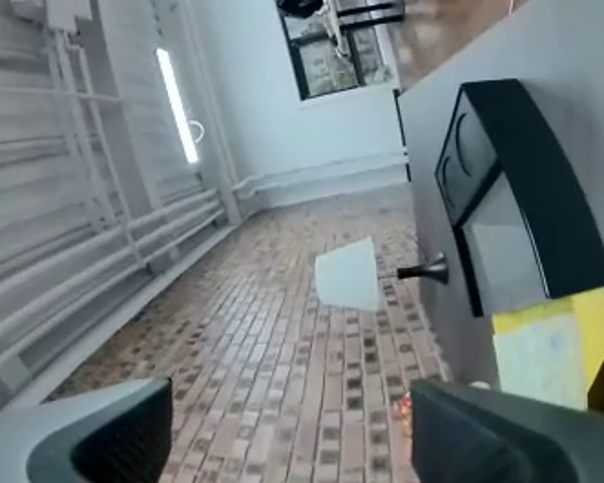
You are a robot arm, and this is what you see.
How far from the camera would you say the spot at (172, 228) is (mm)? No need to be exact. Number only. 2291
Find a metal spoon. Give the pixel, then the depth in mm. Not in this picture.
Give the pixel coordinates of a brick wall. (296, 354)
